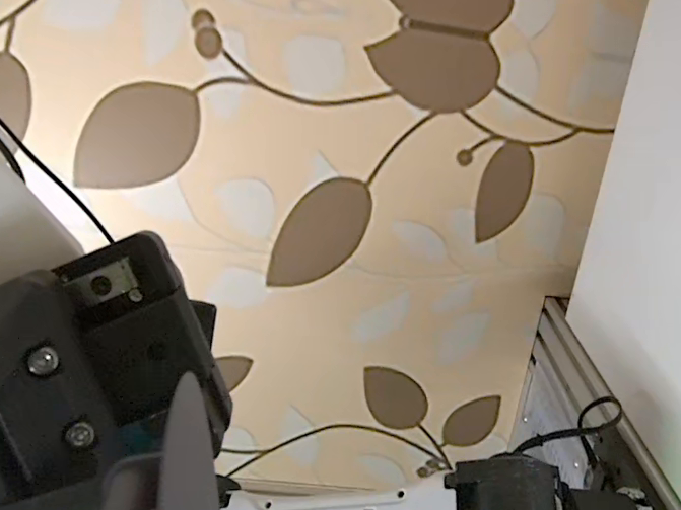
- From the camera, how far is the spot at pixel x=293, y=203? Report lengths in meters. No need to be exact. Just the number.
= 0.75
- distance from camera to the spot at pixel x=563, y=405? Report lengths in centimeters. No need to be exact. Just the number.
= 69
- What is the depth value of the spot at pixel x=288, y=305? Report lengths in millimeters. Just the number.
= 795
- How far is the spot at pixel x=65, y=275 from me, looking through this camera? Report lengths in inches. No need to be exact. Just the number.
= 8
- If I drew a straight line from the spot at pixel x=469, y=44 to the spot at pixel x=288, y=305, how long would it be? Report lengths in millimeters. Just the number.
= 334
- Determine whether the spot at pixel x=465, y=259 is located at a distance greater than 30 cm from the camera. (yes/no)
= Yes
